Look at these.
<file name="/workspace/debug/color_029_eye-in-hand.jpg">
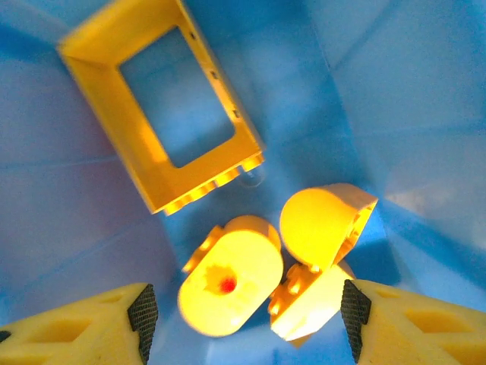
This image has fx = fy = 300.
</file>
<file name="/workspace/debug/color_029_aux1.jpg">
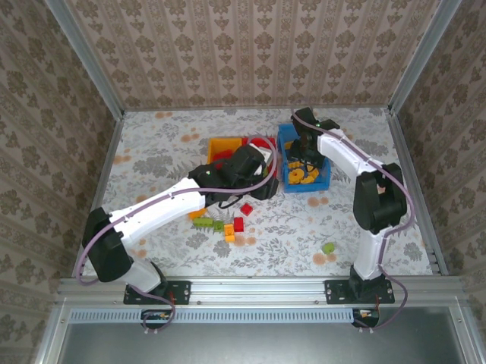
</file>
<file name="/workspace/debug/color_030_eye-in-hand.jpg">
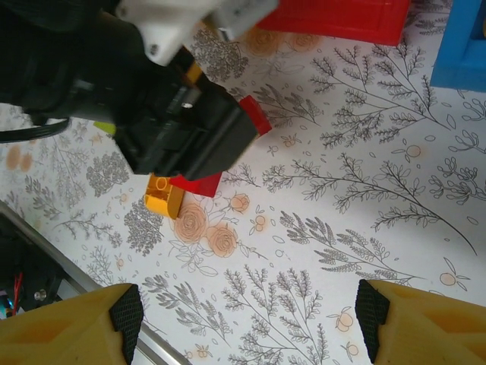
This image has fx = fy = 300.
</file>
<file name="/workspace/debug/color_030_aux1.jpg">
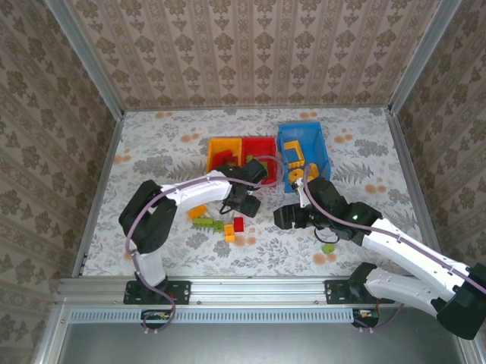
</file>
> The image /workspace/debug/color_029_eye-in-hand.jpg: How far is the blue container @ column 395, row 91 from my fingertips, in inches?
3 inches.
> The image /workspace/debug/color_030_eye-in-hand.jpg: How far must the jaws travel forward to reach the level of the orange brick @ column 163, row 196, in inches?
7 inches.
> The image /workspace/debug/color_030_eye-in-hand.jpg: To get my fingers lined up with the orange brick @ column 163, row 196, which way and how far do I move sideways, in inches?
Left by 3 inches.
